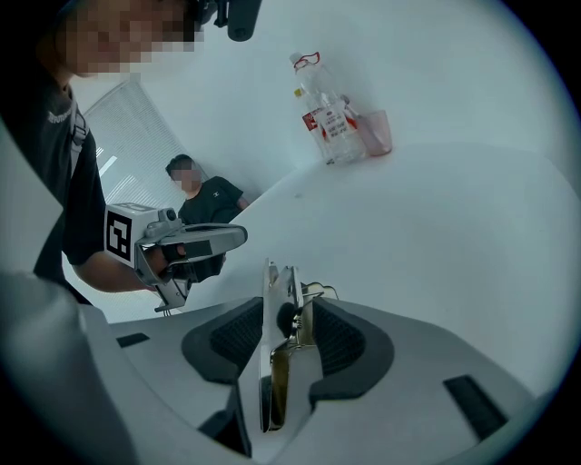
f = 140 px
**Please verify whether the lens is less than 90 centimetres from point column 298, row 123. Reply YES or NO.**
YES.

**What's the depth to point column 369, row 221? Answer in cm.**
~16.0 centimetres.

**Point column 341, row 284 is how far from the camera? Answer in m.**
~0.124 metres.

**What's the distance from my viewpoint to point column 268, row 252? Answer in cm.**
~23.3 centimetres.

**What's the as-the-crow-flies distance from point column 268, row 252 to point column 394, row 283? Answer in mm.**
~187 millimetres.

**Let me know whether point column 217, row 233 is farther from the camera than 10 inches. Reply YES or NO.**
NO.

